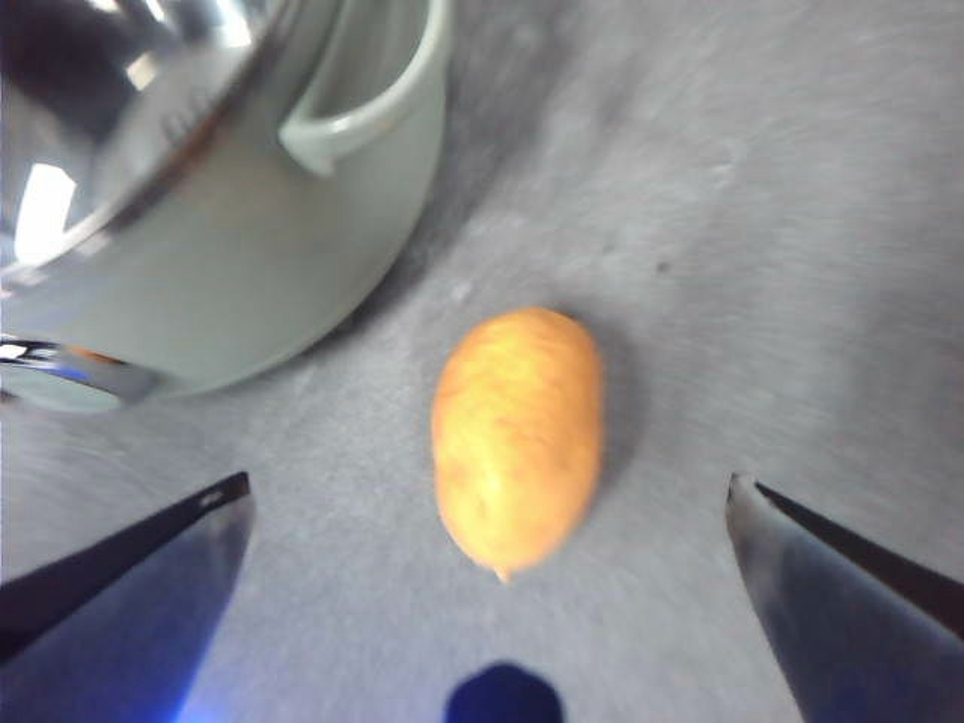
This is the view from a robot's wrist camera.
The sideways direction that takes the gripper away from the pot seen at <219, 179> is right.
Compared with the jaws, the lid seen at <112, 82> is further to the left in the image.
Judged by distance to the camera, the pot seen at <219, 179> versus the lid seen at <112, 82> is closer.
